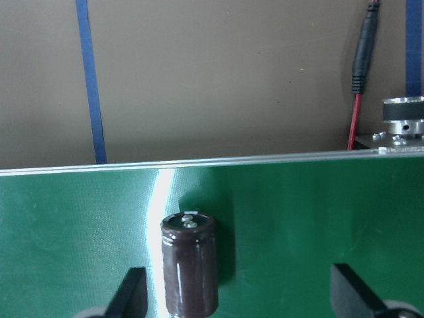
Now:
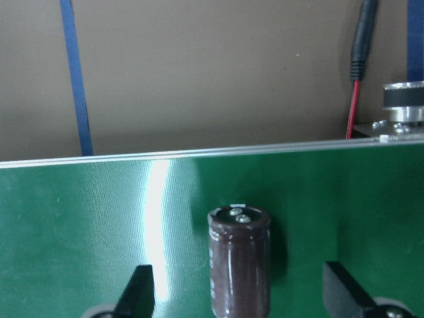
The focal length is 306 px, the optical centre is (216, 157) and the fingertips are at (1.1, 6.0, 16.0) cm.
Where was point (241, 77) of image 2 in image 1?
[248, 90]
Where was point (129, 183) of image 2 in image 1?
[128, 191]
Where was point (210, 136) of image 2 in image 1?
[217, 145]
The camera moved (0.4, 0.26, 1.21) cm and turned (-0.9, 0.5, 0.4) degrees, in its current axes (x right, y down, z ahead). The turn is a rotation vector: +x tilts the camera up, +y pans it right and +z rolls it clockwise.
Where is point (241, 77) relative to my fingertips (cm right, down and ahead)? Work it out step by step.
Match in image 1: (248, 90)
Lens distortion: small
With the camera's turn undone = (248, 90) rotated by (0.9, -0.5, -0.4) degrees = (245, 85)
Shift in y = 85 - 77 = 8 px, too small to triangulate
Estimated depth: about 22.0 cm
Right of the camera = (x - centre x) * depth / focal length = (241 - 216) * 22.0 / 306 = 1.8 cm
Down from the camera = (y - centre y) * depth / focal length = (77 - 157) * 22.0 / 306 = -5.8 cm
Offset = (right, down, depth) - fingertips = (1.8, -5.8, 22.0) - (1.1, 6.0, 16.0) = (0.7, -11.8, 6.0) cm
Is that point where the fingertips would close? no
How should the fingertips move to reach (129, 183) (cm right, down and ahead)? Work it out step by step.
Match in image 1: (128, 191)
Lens distortion: too large to triangulate
Estimated depth: about 18.1 cm
Right of the camera = (x - centre x) * depth / focal length = (129 - 216) * 18.1 / 306 = -5.1 cm
Down from the camera = (y - centre y) * depth / focal length = (183 - 157) * 18.1 / 306 = 1.5 cm
Offset = (right, down, depth) - fingertips = (-5.1, 1.5, 18.1) - (1.1, 6.0, 16.0) = (-6.2, -4.5, 2.1) cm
Is that point where the fingertips would close? no
